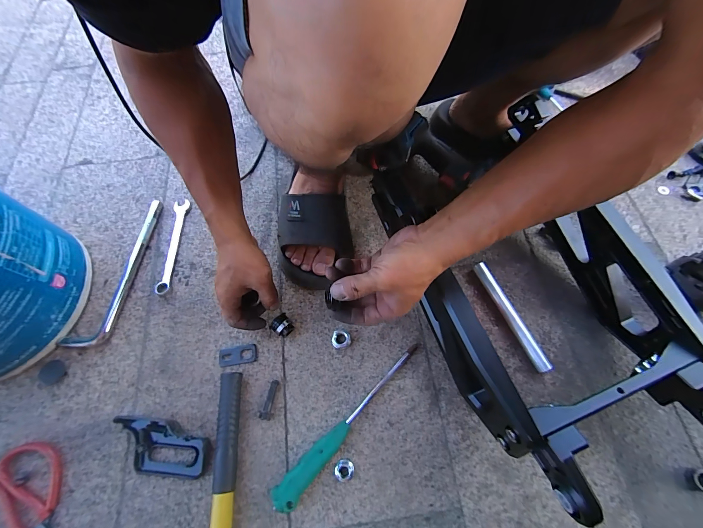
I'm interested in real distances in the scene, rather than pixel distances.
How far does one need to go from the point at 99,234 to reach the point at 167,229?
111 millimetres

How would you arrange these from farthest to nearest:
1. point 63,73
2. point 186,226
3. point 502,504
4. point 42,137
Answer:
point 63,73 → point 42,137 → point 186,226 → point 502,504

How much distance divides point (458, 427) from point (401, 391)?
0.083 m

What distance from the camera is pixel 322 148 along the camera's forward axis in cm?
20.4

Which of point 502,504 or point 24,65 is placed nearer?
point 502,504

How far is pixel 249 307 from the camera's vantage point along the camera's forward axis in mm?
407

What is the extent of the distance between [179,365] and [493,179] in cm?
45.6

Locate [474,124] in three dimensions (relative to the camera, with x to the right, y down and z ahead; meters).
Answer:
(0.207, -0.234, 0.514)

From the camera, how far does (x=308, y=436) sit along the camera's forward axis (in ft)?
1.287

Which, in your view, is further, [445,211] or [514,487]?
[514,487]

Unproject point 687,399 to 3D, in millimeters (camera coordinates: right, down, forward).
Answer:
(361, 145, 330)

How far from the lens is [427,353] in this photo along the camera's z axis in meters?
0.429

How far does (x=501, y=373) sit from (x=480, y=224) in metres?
0.157

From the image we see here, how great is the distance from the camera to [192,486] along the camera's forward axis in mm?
374

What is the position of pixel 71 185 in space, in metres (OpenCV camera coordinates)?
(-0.509, -0.143, 0.558)

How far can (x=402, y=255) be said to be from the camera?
0.287 m

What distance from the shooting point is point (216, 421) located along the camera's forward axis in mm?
401

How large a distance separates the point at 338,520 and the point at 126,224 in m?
0.545

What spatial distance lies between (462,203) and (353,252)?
0.237m

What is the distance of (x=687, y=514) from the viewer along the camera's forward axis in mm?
353

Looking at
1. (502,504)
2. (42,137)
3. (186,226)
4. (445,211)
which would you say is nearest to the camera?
(445,211)

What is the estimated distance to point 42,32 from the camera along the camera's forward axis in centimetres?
73.8

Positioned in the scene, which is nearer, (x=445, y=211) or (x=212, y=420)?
(x=445, y=211)
